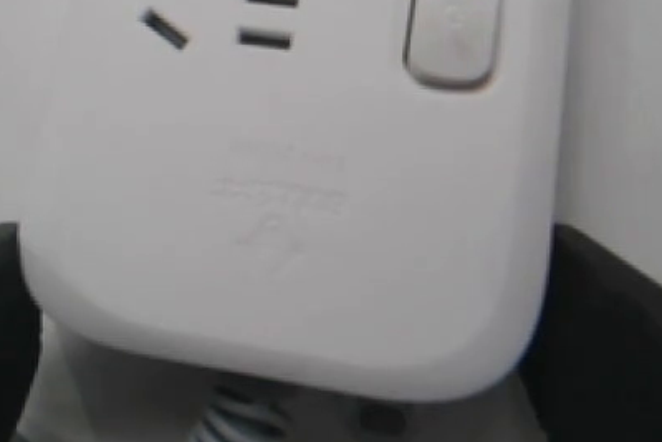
**Question:** Determine the vertical component, in the gripper camera image, of the switch seen at (452, 38)'s offset from the gripper's pointing line.
**Answer:** 4.2 cm up

**Question:** Relative to the claw's center line in the wrist camera, how far up or down is the power strip seen at (293, 186)?
**Answer:** 2.6 cm up

**Question:** Would the gripper have to move left or right to meet the switch seen at (452, 38)?
**Answer:** Right

**Question:** Compute the depth of the power strip seen at (293, 186) in camera coordinates.
**Answer:** 10.1 cm

